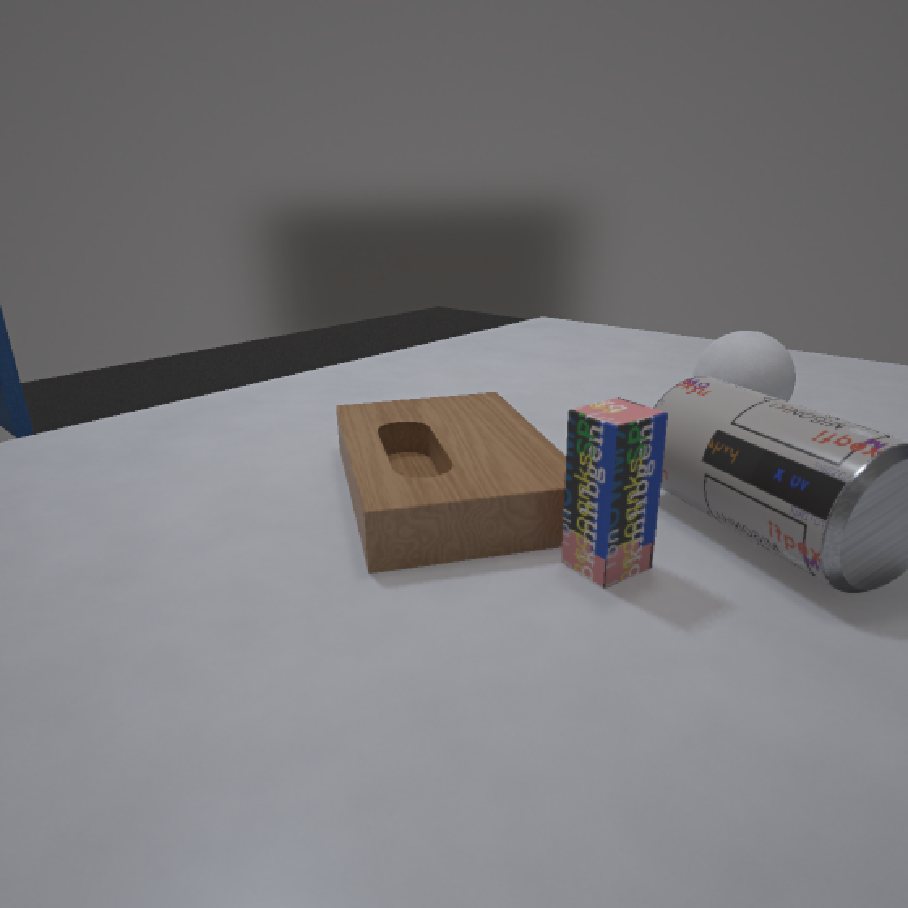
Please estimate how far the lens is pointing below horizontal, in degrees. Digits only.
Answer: 21
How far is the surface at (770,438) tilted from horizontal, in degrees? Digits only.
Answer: 40
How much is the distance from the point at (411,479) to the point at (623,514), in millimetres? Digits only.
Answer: 103
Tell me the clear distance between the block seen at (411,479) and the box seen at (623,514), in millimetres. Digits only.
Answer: 5
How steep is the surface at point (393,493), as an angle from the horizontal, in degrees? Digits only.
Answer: 0
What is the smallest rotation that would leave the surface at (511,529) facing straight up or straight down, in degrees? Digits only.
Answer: 90
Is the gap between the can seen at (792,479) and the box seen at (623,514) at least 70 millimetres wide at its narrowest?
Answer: Nope.
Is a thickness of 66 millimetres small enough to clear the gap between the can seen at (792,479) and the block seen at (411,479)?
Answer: Nope.
